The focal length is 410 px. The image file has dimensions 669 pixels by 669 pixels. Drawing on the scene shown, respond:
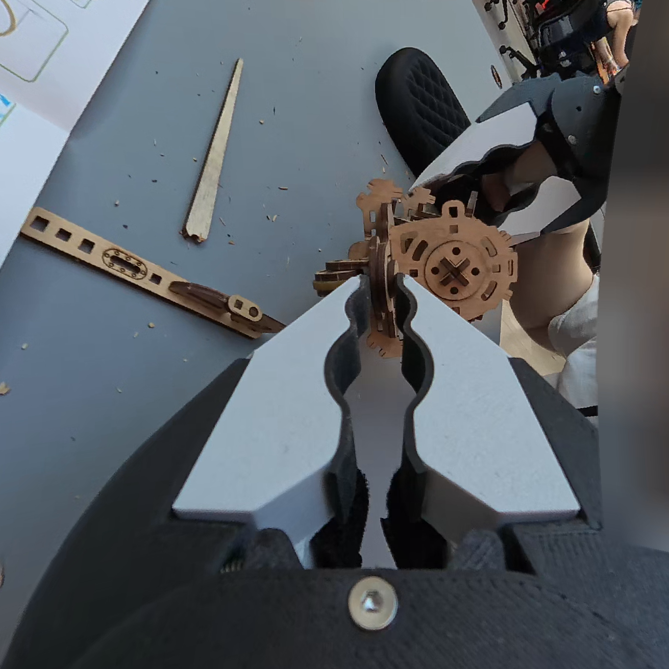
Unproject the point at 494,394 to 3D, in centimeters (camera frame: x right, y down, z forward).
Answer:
(3.4, 1.2, 8.2)

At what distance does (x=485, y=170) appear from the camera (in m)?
0.296

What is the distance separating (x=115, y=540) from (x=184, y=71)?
0.185 metres

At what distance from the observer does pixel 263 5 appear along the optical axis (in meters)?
0.225

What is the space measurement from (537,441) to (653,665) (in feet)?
0.111

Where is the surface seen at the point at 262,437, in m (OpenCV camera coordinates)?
(-0.012, 0.019, 0.080)

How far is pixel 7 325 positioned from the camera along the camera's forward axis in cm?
12.3

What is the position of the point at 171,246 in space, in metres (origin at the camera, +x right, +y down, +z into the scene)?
(-0.058, -0.033, 0.159)

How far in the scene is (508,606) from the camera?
0.160ft

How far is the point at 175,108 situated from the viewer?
173 millimetres

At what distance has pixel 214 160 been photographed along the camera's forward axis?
17.6 cm

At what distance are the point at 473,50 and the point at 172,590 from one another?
63.7 cm

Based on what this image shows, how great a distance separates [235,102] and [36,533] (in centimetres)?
18.0

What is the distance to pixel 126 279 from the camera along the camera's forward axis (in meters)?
0.142

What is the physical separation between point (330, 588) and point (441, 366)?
51 millimetres

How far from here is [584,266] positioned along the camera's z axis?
1.216ft

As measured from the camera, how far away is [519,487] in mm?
65

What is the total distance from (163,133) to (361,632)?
17.7cm
